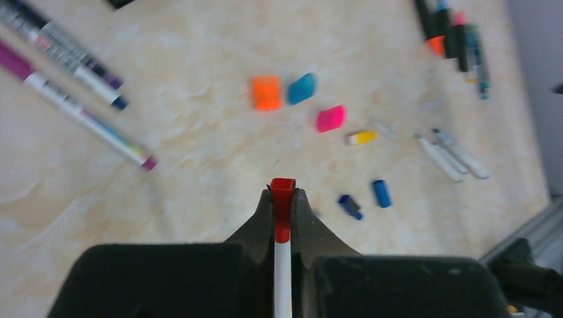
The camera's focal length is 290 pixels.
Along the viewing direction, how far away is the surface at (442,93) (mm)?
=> Depth: 436 mm.
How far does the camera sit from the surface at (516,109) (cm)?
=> Approximately 55 cm.
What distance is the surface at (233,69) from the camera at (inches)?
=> Looks like 11 in.
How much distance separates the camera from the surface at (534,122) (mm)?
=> Around 583 mm.
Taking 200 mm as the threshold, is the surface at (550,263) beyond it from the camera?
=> yes
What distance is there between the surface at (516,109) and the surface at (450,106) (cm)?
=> approx 22 cm
